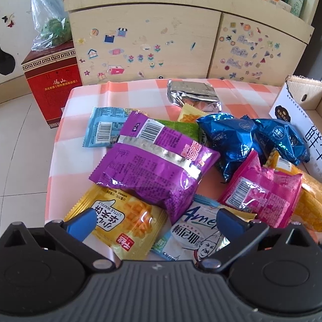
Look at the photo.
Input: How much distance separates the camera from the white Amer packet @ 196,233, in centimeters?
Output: Estimated at 14.9 centimeters.
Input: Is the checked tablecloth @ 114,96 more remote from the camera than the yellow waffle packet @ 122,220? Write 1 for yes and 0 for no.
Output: 1
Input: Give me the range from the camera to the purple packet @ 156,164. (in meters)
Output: The depth is 0.169 meters.
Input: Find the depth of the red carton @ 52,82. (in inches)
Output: It's 18.2 inches away.
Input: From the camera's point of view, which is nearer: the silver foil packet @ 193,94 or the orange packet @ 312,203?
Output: The orange packet is nearer.
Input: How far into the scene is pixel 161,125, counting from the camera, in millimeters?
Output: Approximately 187 millimeters.
